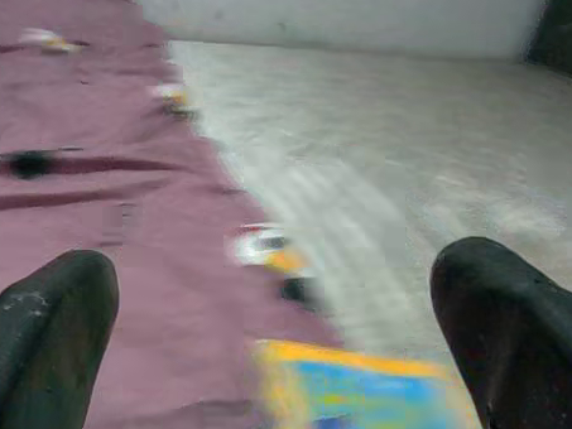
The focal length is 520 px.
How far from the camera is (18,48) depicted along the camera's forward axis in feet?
2.98

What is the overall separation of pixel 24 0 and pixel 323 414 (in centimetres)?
105.4

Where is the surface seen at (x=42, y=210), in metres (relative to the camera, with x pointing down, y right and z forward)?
(-0.005, -0.252, 0.514)

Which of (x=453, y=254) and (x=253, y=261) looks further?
(x=253, y=261)

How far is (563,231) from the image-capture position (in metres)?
0.72

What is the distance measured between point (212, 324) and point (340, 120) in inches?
25.11

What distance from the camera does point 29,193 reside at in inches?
20.51

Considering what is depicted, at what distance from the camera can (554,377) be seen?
6.7 centimetres

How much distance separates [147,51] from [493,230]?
74.1 cm

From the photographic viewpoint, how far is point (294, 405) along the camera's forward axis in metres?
0.33

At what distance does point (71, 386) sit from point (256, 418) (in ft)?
0.83

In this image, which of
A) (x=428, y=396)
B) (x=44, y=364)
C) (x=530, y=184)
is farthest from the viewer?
(x=530, y=184)

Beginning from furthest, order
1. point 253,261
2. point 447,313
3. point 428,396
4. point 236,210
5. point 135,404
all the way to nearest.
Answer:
point 236,210
point 253,261
point 428,396
point 135,404
point 447,313

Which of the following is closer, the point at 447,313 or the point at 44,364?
the point at 44,364

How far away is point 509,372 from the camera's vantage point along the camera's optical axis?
7.6cm

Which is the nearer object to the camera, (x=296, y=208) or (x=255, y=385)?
(x=255, y=385)

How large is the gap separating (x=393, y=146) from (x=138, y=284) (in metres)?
0.58

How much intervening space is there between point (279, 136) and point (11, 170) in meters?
0.42

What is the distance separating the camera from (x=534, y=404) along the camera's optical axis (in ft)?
0.23

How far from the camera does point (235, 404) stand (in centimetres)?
31.1

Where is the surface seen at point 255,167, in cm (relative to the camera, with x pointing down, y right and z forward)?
(-6.7, -4.4, 73.7)

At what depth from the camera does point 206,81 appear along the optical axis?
105.0cm

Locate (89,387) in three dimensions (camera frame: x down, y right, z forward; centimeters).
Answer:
(3.1, -3.5, 8.6)
